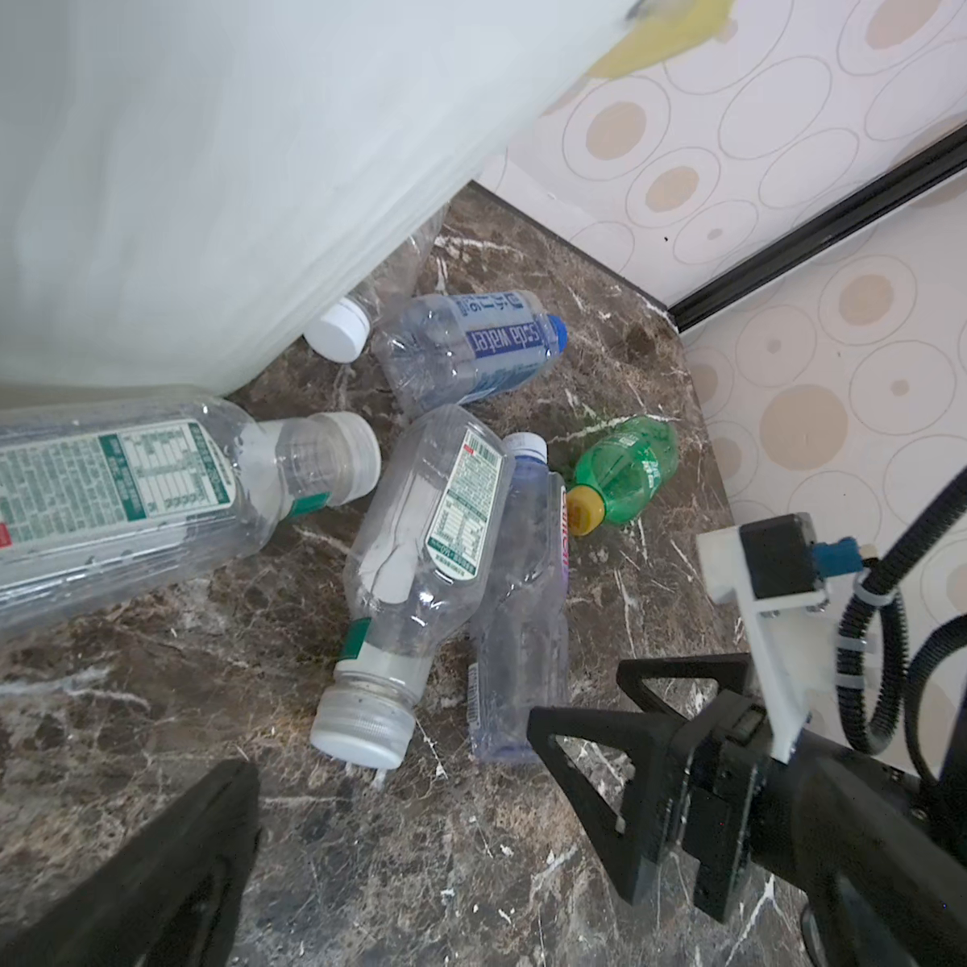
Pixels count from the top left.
lateral correction for the green bottle near <625, 468> ... 0.08 m right
claw tip to the white cap near <363, 727> distance ... 0.14 m
the green bottle near <625, 468> range from camera ... 0.41 m
